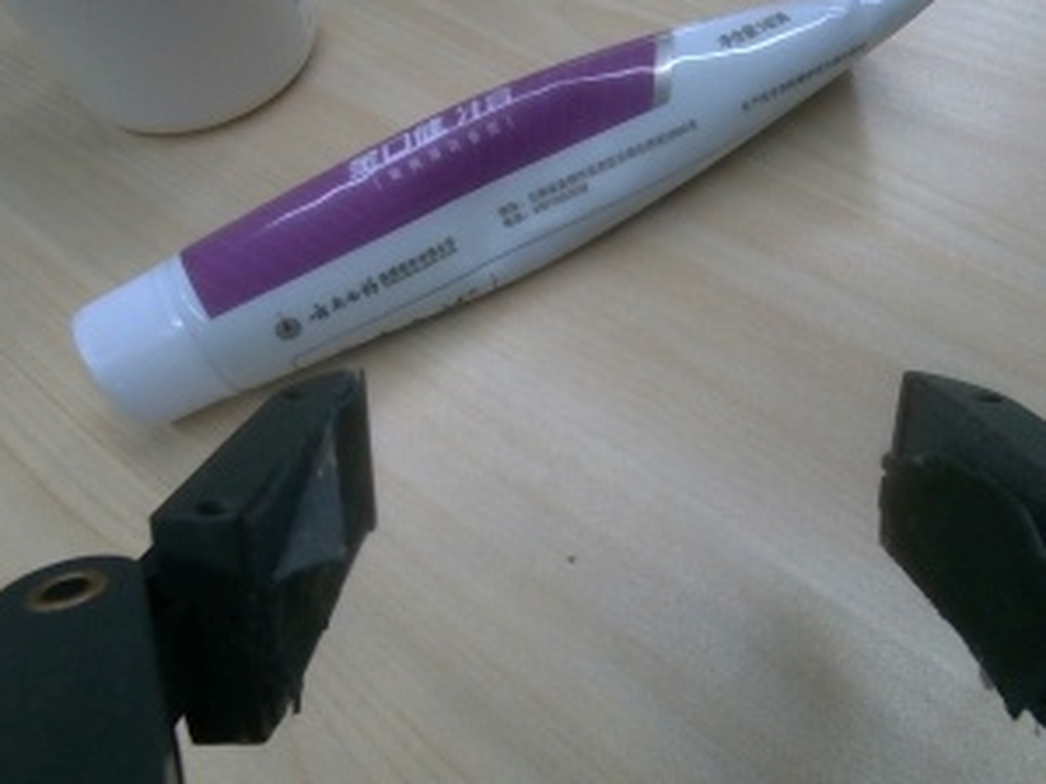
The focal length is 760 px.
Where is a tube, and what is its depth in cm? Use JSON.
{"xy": [453, 208], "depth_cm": 15.1}
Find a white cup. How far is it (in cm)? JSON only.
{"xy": [166, 22], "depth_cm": 18.0}
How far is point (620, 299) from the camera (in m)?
0.167
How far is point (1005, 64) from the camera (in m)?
0.196
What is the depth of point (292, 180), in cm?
19.5
